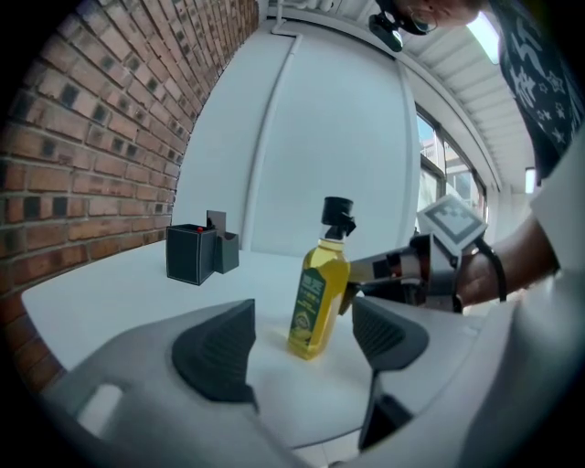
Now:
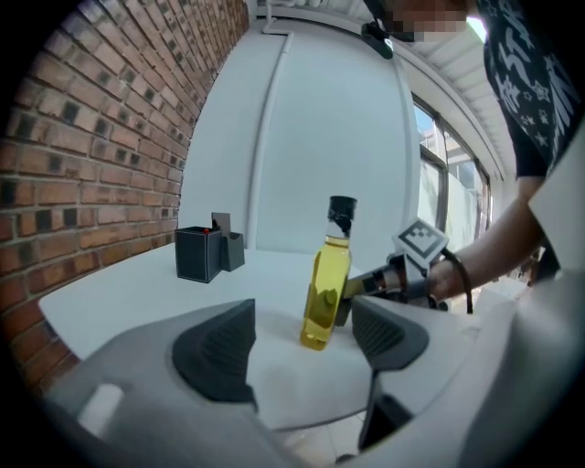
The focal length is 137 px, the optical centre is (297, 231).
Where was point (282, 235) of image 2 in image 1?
[279, 237]
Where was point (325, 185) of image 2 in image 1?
[325, 188]
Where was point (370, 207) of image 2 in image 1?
[368, 213]
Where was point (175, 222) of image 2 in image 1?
[169, 218]
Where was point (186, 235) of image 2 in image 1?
[178, 233]
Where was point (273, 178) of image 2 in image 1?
[273, 179]
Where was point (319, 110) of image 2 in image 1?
[323, 113]
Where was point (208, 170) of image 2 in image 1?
[206, 166]
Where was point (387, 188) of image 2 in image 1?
[386, 195]
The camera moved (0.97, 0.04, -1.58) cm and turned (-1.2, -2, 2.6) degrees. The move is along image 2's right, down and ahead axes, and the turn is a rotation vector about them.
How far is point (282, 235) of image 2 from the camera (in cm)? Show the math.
Match in image 1: (279, 237)
Lens distortion: small
With the camera's turn undone = (279, 237) rotated by (1.2, 2, -2.6) degrees = (284, 235)
Parallax in x = 284 − 282 = 2 px, too small to triangulate
Estimated depth ≈ 64.4 cm
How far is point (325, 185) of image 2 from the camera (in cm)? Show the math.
Match in image 1: (325, 188)
Lens distortion: small
With the camera's turn undone = (325, 188) rotated by (1.2, 2, -2.6) degrees = (328, 183)
Parallax in x = 328 − 325 = 3 px, too small to triangulate
Estimated depth ≈ 63.8 cm
